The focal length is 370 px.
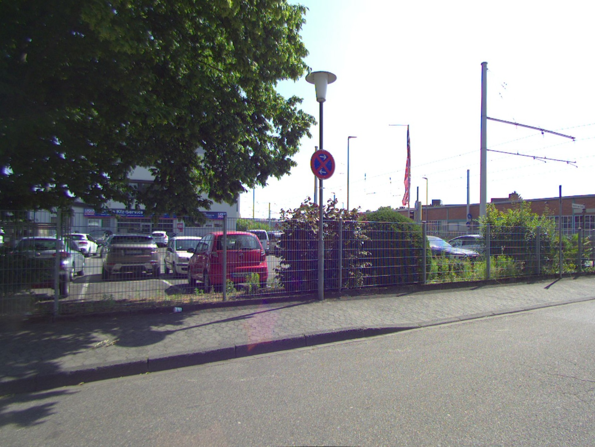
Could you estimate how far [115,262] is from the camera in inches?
509

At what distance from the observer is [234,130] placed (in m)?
6.24

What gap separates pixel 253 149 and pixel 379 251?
3919 millimetres

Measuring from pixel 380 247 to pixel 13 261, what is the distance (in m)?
7.79

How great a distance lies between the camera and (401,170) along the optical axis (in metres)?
22.2

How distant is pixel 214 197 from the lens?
8804mm

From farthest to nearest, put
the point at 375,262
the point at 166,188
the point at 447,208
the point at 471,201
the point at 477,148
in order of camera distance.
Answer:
the point at 447,208 > the point at 471,201 > the point at 477,148 > the point at 375,262 > the point at 166,188

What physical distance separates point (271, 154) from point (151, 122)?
3.34 metres

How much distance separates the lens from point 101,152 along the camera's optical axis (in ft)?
29.8

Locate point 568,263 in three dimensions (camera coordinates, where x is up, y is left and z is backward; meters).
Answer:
(-1.37, -9.57, -12.29)

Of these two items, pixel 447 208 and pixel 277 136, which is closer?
pixel 277 136

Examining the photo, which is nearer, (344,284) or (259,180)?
(259,180)

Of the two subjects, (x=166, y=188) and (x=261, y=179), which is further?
(x=261, y=179)

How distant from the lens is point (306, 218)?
8.77 meters

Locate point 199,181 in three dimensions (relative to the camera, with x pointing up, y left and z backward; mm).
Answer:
(973, 2373, -9149)

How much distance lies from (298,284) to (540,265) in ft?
28.8

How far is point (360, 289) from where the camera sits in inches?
315

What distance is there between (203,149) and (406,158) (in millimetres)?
15587

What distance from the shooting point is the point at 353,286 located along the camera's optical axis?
26.3 ft

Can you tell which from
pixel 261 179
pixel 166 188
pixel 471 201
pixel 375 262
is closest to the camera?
pixel 166 188

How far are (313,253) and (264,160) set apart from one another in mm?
2228

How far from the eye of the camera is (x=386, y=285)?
8.40 metres

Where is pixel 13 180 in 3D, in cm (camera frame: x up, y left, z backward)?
(68, 462, -634)
